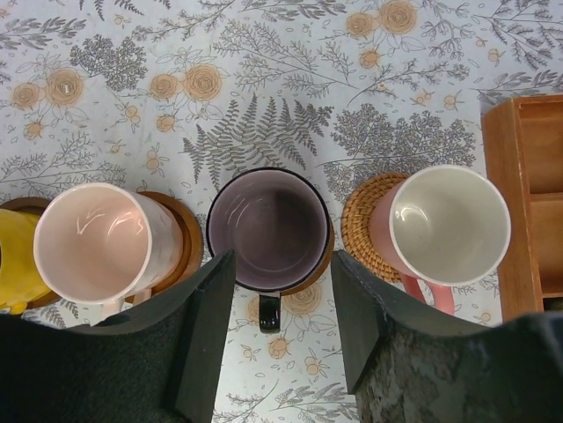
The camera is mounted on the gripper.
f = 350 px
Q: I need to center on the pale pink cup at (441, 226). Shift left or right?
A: right
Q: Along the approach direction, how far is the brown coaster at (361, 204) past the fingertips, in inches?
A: 5.6 inches
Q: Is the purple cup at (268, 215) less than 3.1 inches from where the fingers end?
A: no
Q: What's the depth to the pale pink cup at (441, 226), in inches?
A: 12.0 inches
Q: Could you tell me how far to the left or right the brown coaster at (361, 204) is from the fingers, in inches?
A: 2.9 inches right
